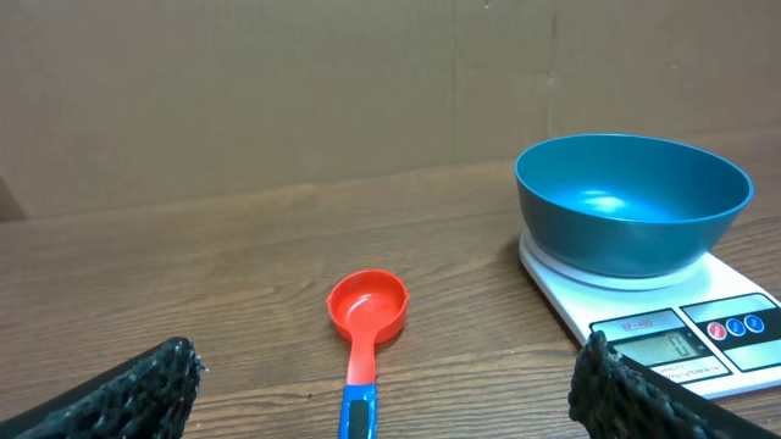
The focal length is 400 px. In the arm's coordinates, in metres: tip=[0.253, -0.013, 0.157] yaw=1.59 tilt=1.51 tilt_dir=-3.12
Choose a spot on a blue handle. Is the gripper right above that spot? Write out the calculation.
Blue handle: pixel (358, 412)
Going straight down, the gripper lands: below the picture
Offset right in the picture ≈ -0.032 m
Offset up in the picture ≈ 0.093 m
Picture right, in the arm's axes = (cos(yaw), sin(yaw)) = (cos(1.59), sin(1.59)) = (-0.019, 1.000)
Picture up, in the arm's axes = (-sin(yaw), cos(yaw)) = (-1.000, -0.019)
Move = offset right × picture right + offset up × picture up = -0.032 × (-0.019, 1.000) + 0.093 × (-1.000, -0.019) = (-0.092, -0.034) m
Goal = tip + move = (0.253, -0.013) + (-0.092, -0.034) = (0.161, -0.047) m
Distance to move = √((-0.092)² + (-0.034)²) = 0.098 m
Lined up (within 0.02 m)? 0.098 ≥ 0.02, so no
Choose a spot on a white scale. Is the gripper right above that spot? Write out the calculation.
White scale: pixel (683, 329)
Going straight down, the gripper lands: below the picture
Offset right in the picture ≈ 0.198 m
Offset up in the picture ≈ 0.139 m
Picture right, in the arm's axes = (cos(yaw), sin(yaw)) = (cos(1.59), sin(1.59)) = (-0.019, 1.000)
Picture up, in the arm's axes = (-sin(yaw), cos(yaw)) = (-1.000, -0.019)
Move = offset right × picture right + offset up × picture up = 0.198 × (-0.019, 1.000) + 0.139 × (-1.000, -0.019) = (-0.143, 0.195) m
Goal = tip + move = (0.253, -0.013) + (-0.143, 0.195) = (0.110, 0.182) m
Distance to move = √((-0.143)² + 0.195²) = 0.242 m
Lined up (within 0.02 m)? 0.242 ≥ 0.02, so no
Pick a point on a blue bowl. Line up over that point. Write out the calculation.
Blue bowl: pixel (633, 201)
Going straight down, the gripper lands: below the picture
Offset right in the picture ≈ 0.227 m
Offset up in the picture ≈ 0.277 m
Picture right, in the arm's axes = (cos(yaw), sin(yaw)) = (cos(1.59), sin(1.59)) = (-0.019, 1.000)
Picture up, in the arm's axes = (-sin(yaw), cos(yaw)) = (-1.000, -0.019)
Move = offset right × picture right + offset up × picture up = 0.227 × (-0.019, 1.000) + 0.277 × (-1.000, -0.019) = (-0.281, 0.222) m
Goal = tip + move = (0.253, -0.013) + (-0.281, 0.222) = (-0.028, 0.209) m
Distance to move = √((-0.281)² + 0.222²) = 0.358 m
Already lined up (within 0.02 m)? 0.358 ≥ 0.02, so no
